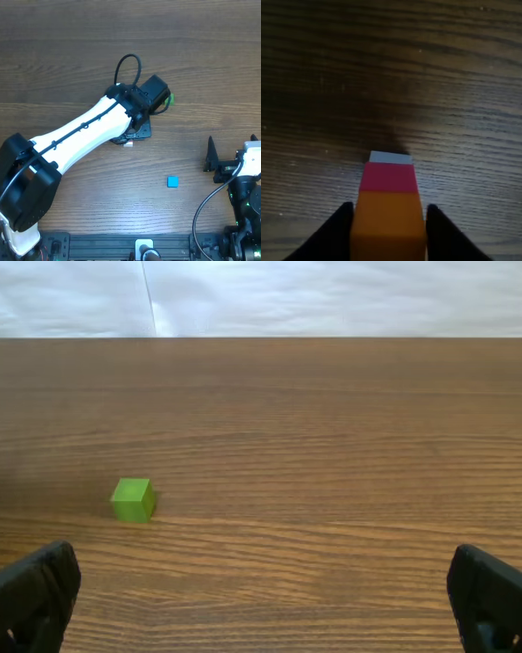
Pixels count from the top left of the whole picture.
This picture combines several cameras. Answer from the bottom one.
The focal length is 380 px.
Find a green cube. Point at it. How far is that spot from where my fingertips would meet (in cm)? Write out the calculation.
Where the fingertips would meet: at (262, 565), depth ≈ 9.9 cm
Green cube: at (133, 501), depth ≈ 31.4 cm
Forward = object depth - fingertip depth = 31.4 - 9.9 = 21.5 cm
Right of the fingertips ≈ -10.6 cm
Down from the fingertips ≈ 1.4 cm
Straight-line distance = sqrt(forward^2 + right^2 + down^2) = sqrt(21.5^2 + (-10.6)^2 + 1.4^2) = 24.0 cm
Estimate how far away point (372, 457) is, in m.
0.38
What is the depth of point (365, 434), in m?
0.41
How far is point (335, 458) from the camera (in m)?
0.38
